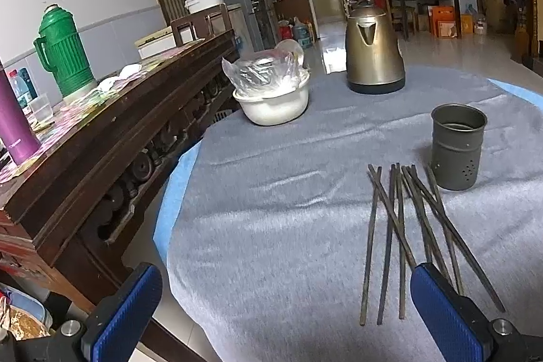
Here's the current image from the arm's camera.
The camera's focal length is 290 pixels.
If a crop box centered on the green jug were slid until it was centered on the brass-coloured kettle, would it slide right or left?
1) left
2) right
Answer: 2)
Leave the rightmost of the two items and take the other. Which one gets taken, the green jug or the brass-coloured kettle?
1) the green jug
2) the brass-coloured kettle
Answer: 1)
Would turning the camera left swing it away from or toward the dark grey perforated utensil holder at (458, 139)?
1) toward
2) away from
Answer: 2)
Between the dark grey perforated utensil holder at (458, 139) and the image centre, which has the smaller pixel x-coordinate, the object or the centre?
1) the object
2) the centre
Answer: 2)
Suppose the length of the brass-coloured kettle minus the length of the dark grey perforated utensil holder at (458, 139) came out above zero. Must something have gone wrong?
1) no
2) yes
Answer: 1)
